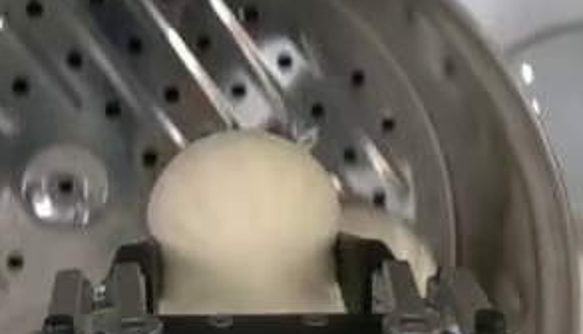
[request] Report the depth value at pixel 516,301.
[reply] 26.9 cm
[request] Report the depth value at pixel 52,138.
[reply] 25.0 cm
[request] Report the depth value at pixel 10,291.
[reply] 25.9 cm
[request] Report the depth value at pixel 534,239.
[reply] 25.1 cm
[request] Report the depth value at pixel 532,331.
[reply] 25.9 cm
